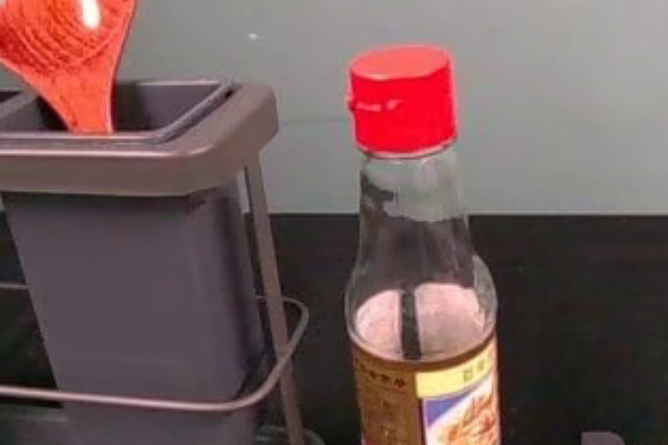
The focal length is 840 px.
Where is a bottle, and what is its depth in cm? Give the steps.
Pixel: (420, 292)
Edges: (347, 308), (493, 302)
Size in the image = sqrt((493 - 347)^2 + (308 - 302)^2) = 146 px
Actual size ≈ 4.5 cm
Distance = focal length * actual size / size in the image = 840 * 4.5 / 146 = 25.9 cm
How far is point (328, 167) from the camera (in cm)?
87.0
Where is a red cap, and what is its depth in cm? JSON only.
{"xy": [401, 99], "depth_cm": 22.4}
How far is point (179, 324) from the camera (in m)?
0.243
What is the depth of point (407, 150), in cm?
23.2
